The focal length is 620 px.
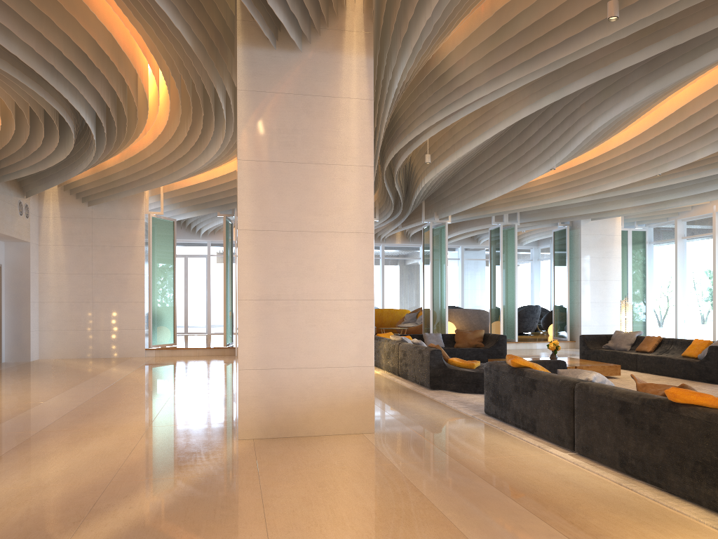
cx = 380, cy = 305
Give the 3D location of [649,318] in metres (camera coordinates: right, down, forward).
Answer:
(7.87, 0.40, 18.19)

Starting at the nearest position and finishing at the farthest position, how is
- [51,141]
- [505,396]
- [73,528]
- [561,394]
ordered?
[73,528]
[561,394]
[505,396]
[51,141]

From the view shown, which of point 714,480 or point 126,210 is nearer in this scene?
point 714,480

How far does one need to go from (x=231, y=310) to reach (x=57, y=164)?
19.2 ft

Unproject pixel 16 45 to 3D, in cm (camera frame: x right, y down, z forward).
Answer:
(-335, -239, 572)

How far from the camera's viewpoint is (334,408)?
5.75 meters

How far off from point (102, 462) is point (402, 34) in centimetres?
438

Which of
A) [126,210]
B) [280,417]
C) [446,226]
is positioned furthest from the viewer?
[446,226]

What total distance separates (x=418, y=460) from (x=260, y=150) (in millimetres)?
3040

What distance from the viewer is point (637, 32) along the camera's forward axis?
580cm

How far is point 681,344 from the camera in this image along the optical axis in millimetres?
10873

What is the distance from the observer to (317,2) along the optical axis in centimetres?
561

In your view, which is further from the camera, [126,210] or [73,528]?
[126,210]

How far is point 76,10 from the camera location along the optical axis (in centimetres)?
570

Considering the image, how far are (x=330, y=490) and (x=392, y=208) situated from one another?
38.9 feet

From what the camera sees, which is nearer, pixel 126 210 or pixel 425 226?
pixel 126 210

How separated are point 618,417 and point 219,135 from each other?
23.0 feet

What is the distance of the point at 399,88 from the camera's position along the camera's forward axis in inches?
271

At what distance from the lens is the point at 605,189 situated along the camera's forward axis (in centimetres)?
1252

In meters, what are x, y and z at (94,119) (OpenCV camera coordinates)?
(-3.92, -2.54, 8.52)

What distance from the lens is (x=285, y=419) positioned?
565cm

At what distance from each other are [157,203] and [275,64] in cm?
1154

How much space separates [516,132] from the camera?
998cm
